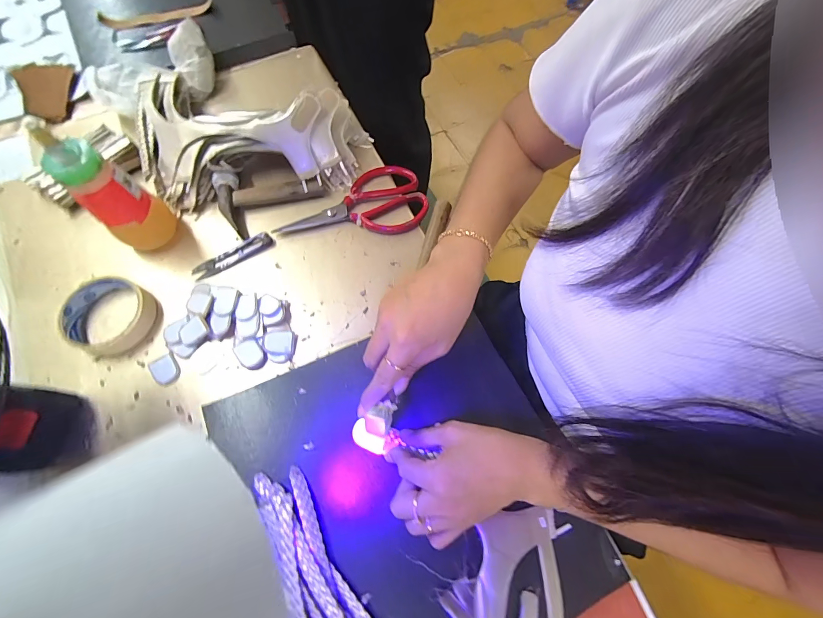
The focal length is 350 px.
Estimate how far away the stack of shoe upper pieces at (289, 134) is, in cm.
46.3
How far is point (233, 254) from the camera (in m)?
0.43
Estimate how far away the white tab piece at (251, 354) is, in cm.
39.0
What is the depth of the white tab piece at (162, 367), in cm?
38.5
